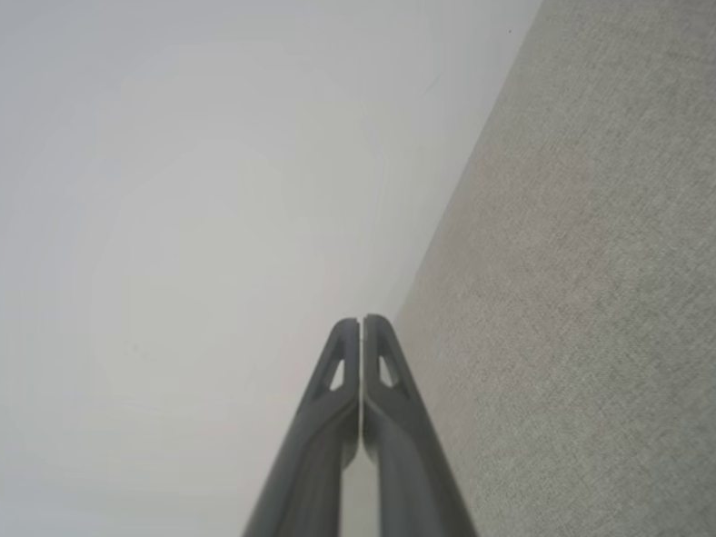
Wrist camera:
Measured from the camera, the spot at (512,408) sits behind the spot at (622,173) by 40 mm.
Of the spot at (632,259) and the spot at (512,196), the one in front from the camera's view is the spot at (632,259).
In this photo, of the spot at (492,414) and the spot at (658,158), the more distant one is the spot at (492,414).
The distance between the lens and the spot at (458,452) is 280 mm.
